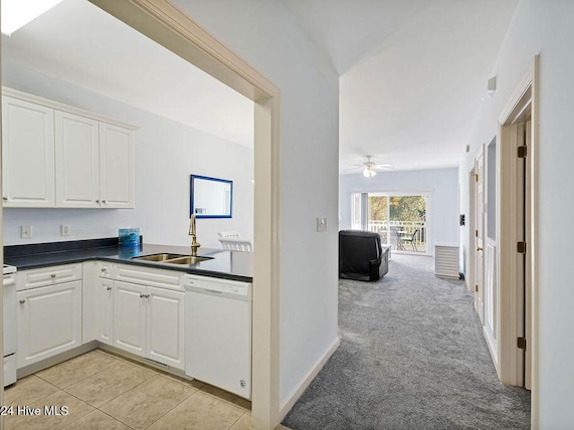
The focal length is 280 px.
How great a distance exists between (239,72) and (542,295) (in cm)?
179

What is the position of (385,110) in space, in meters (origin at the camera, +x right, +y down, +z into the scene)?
(1.25, -1.33, 3.50)

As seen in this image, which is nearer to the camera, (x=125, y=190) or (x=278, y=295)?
(x=278, y=295)

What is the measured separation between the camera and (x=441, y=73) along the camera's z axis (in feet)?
8.50

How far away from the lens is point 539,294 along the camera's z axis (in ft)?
4.16

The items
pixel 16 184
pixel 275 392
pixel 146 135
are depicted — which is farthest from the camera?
pixel 146 135

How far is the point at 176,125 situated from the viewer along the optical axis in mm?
4230

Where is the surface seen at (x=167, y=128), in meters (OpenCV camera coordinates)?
(-1.71, -1.25, 4.08)

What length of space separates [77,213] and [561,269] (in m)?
3.89

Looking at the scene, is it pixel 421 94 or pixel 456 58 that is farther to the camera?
pixel 421 94

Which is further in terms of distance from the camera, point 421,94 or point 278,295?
point 421,94

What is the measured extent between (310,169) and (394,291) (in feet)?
10.6

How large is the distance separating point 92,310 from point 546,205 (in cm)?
342

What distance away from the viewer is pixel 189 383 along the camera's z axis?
84.8 inches

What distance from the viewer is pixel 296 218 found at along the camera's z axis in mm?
1930

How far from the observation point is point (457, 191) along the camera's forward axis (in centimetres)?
762

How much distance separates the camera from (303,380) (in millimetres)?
2005

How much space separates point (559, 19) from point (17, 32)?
10.9ft

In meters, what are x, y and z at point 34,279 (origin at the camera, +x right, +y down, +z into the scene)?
(-2.03, 0.52, 2.32)

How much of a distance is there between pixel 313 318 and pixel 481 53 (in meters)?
2.57

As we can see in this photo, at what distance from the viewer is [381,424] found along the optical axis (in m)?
1.66

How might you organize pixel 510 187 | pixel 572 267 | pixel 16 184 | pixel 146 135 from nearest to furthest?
pixel 572 267, pixel 510 187, pixel 16 184, pixel 146 135

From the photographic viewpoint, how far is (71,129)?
277cm
